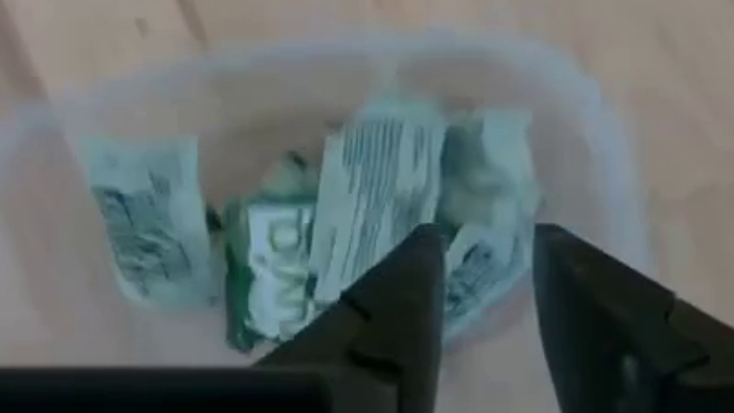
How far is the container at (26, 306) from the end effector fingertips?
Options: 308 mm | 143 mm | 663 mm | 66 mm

143 mm

